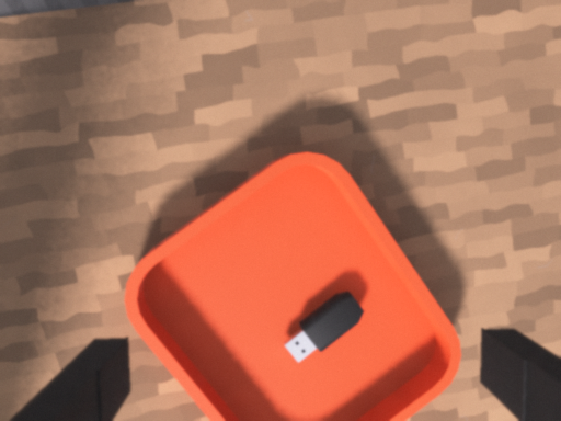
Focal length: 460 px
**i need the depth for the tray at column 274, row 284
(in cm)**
Close to 23.5 cm.

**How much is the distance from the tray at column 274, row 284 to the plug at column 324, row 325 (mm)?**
Somewhere around 32 mm.

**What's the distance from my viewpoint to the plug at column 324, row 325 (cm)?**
Roughly 23.1 cm.

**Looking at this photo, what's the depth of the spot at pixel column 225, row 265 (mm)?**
Close to 231 mm.

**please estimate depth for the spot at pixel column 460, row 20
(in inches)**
Around 9.2 in.

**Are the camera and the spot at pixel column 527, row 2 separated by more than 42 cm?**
no

